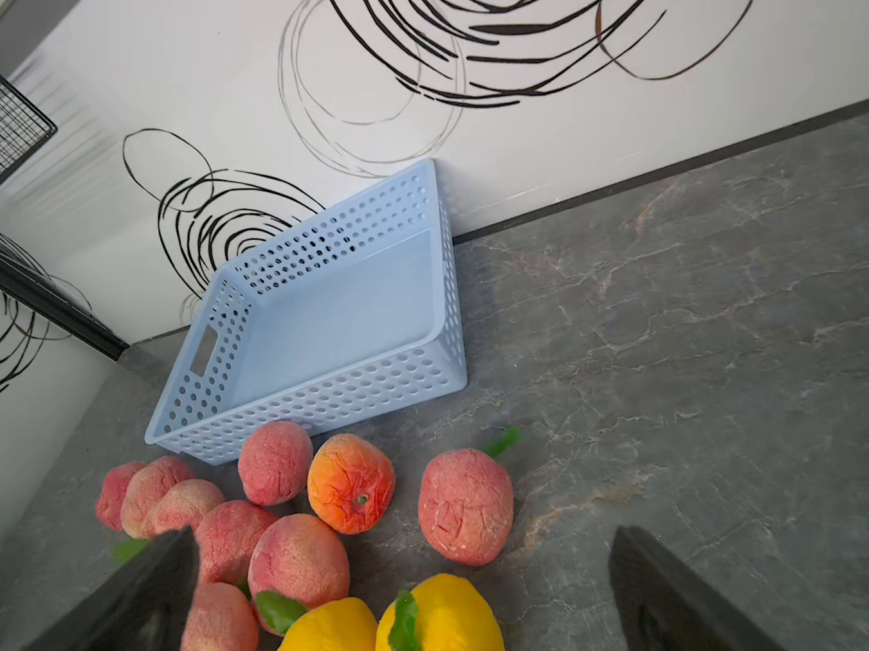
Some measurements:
To find the red peach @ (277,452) in a copy of this photo flipped top-to-bottom, should you look on the right or left?
a) right b) left
b) left

If someone accidentally deleted half the image and the red peach survived, which half went, left or right?
a) left b) right
b) right

